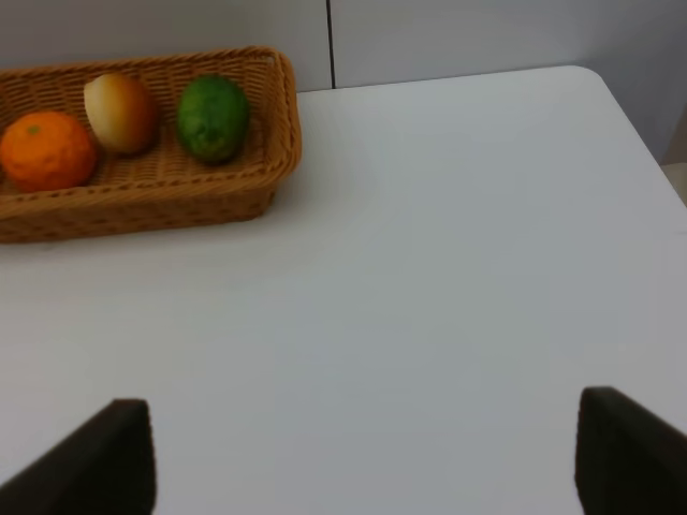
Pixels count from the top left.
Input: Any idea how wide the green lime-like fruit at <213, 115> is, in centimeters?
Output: About 5.4 centimeters, judging by the image.
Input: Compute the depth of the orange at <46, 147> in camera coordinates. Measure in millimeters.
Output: Around 478 millimeters.
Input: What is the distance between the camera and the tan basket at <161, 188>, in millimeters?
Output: 444 millimeters or so.
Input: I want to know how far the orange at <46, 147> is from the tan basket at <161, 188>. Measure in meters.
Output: I get 0.104 meters.
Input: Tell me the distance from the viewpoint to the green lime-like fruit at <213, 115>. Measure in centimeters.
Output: Looks like 48.9 centimeters.
